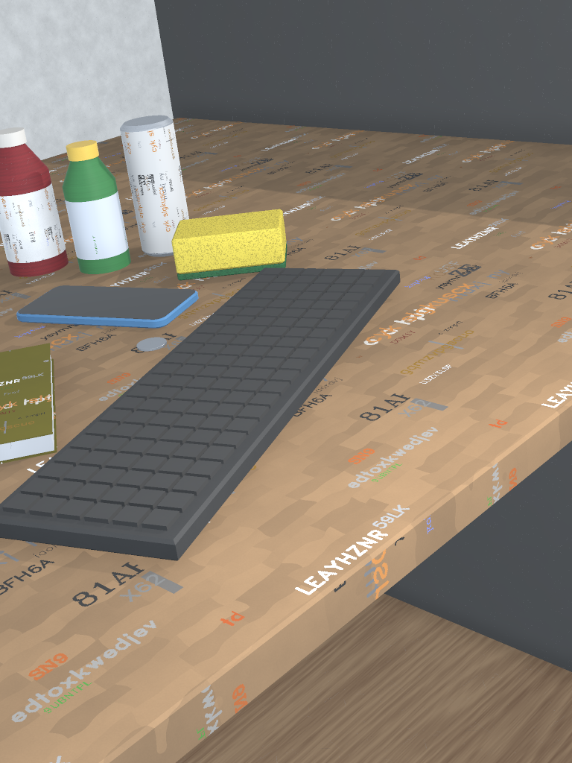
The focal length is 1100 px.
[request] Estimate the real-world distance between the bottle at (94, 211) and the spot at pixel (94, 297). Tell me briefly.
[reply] approx 109mm
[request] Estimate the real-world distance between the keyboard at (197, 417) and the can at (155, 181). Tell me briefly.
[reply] approx 423mm
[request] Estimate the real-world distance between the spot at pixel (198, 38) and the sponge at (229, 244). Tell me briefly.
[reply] approx 783mm
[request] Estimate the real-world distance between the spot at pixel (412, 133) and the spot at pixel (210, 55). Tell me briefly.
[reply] approx 391mm
